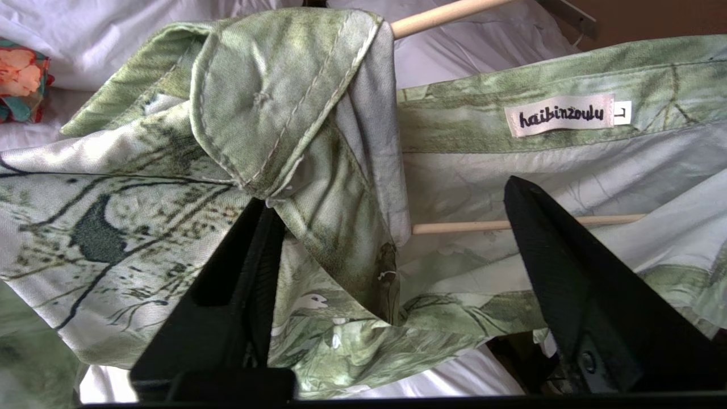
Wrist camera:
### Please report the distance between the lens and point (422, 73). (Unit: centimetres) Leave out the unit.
135.3

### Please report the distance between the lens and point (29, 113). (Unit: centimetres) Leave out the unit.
63.0

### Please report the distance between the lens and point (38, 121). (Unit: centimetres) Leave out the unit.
67.9

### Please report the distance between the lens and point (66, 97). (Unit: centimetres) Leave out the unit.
72.9

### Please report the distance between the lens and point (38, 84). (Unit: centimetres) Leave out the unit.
63.2

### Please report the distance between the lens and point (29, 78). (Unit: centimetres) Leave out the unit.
62.7

